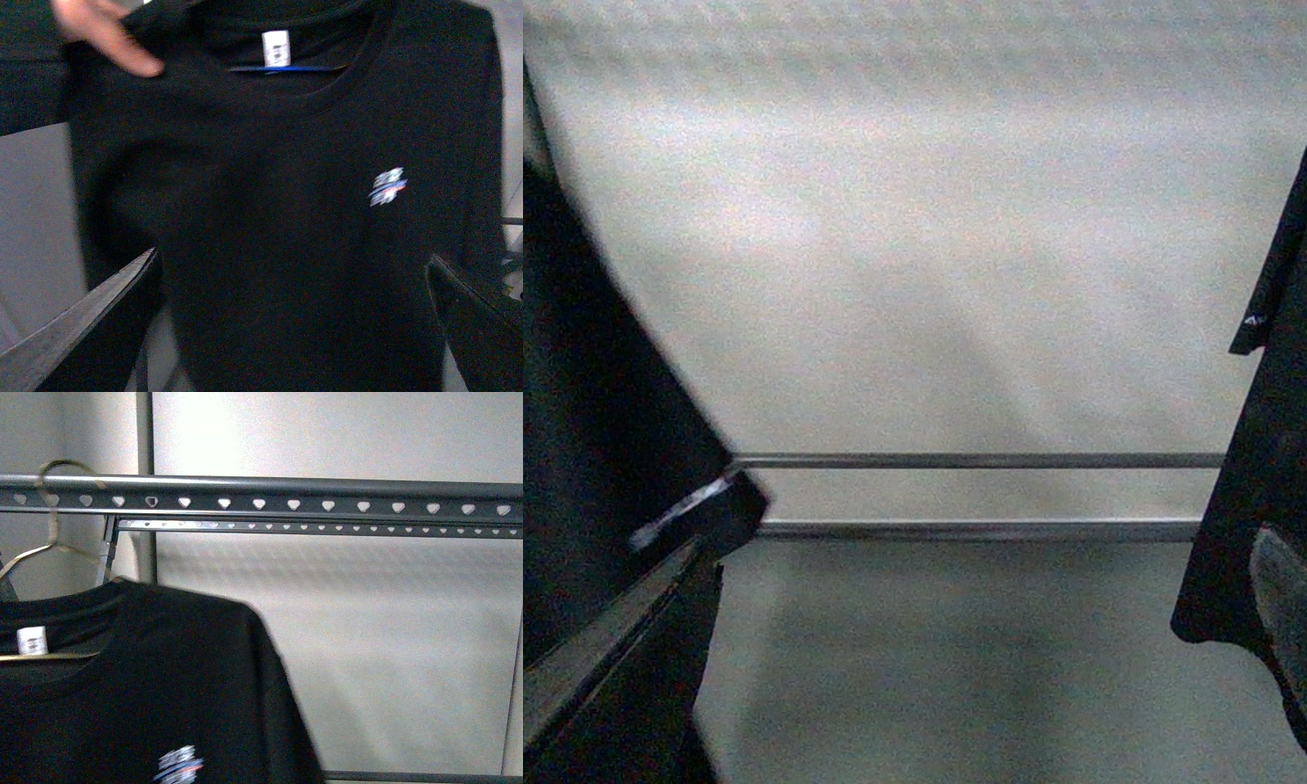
Query: Fingertips: closer than 34 cm to the label near (277, 49)?
A. Yes B. No
Result: A. Yes
